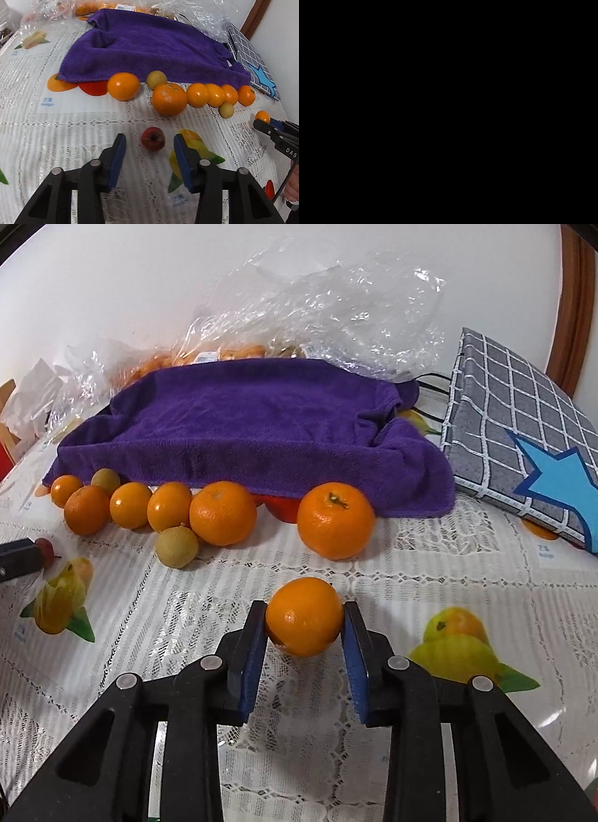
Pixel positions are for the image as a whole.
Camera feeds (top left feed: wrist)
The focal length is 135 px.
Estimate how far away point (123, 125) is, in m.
0.14
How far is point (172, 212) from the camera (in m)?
0.09
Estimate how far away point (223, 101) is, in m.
0.18
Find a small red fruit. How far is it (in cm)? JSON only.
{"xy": [153, 138], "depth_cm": 11.8}
